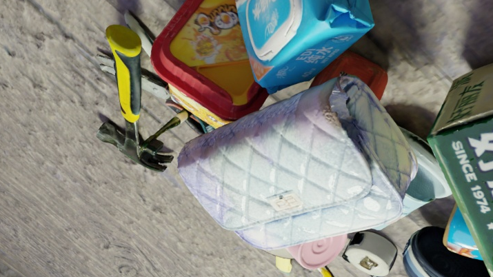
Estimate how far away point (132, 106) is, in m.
0.825
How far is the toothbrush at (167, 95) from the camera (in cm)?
75.7
